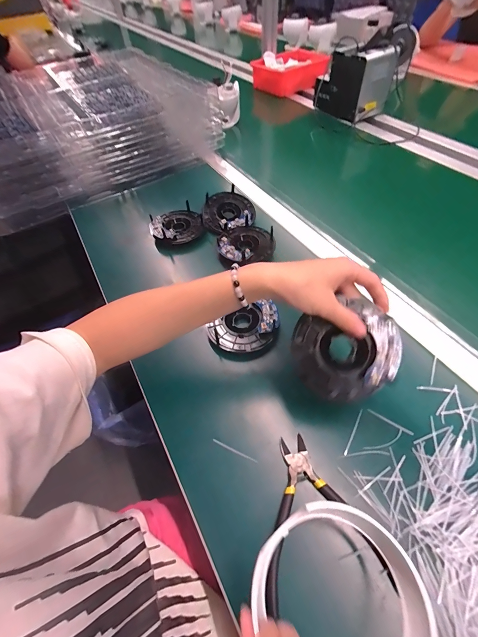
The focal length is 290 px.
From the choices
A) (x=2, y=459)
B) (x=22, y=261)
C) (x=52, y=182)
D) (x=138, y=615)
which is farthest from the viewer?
(x=22, y=261)

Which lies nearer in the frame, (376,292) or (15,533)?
(15,533)

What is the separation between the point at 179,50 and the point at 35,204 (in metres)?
1.40

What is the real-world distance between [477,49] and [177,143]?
136.9 centimetres

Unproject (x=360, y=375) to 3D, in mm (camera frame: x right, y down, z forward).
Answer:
(121, 57, 283)

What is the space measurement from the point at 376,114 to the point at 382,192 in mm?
223

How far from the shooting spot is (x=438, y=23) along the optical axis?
117.8 centimetres

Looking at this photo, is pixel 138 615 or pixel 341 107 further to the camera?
pixel 341 107

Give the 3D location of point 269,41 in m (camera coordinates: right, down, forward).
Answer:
(0.114, -1.048, 1.079)

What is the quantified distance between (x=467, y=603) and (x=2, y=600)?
341mm

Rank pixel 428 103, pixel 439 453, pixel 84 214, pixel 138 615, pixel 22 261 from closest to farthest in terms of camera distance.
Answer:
pixel 138 615 → pixel 439 453 → pixel 84 214 → pixel 22 261 → pixel 428 103

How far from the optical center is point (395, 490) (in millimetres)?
285

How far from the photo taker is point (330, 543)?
0.902ft

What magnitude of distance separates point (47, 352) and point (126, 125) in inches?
22.04

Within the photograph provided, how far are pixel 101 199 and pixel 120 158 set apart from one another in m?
0.10

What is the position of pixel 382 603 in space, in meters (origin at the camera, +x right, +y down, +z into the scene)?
(0.120, 0.239, 0.240)

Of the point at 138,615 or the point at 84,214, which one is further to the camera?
the point at 84,214

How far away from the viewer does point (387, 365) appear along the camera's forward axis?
0.27 meters

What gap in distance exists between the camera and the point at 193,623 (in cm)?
32.1

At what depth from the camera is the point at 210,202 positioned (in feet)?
1.82

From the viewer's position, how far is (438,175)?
86.2 cm

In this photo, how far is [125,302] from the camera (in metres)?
0.28

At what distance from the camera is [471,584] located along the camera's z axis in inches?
9.42
